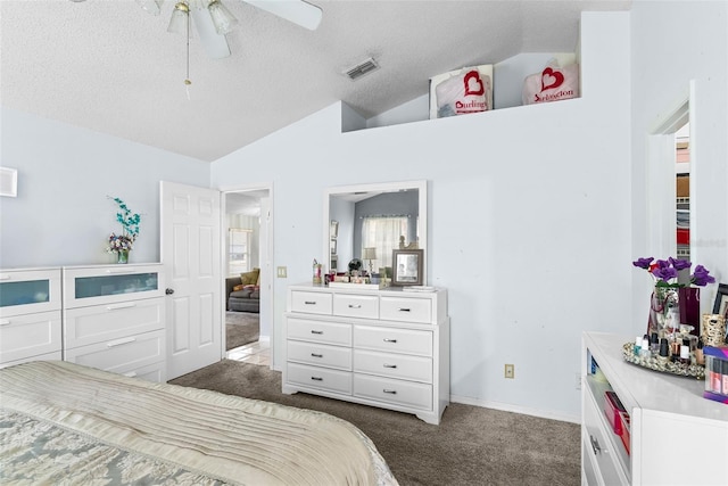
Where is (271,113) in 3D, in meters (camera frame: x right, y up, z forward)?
(-0.87, 1.22, 3.33)

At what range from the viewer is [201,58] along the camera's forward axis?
2.44m

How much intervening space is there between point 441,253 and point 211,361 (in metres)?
2.77

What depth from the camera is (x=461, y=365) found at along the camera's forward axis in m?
2.88

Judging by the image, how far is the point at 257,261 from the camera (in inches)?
322

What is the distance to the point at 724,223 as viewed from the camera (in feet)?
4.09

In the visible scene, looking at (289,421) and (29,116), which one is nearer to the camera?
(289,421)

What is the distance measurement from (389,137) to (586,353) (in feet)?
7.36

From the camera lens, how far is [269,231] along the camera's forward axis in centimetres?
379

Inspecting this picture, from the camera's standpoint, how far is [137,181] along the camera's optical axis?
10.9ft

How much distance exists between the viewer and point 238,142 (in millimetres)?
3742

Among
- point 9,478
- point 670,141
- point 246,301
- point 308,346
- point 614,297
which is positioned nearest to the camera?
point 9,478

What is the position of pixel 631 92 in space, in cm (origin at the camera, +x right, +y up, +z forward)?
(181, 101, 239)

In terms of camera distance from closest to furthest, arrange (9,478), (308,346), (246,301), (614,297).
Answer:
(9,478) → (614,297) → (308,346) → (246,301)

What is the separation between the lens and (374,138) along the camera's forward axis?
3221 mm

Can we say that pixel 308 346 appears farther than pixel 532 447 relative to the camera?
Yes

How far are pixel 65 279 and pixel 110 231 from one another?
72cm

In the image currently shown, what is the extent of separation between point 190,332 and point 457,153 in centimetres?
313

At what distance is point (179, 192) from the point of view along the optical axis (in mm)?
3523

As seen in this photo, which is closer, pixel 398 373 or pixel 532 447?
pixel 532 447

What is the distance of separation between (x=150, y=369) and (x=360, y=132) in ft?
9.20

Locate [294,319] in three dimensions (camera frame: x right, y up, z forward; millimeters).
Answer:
(-598, -651, 3031)

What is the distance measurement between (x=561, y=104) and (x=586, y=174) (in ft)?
1.82
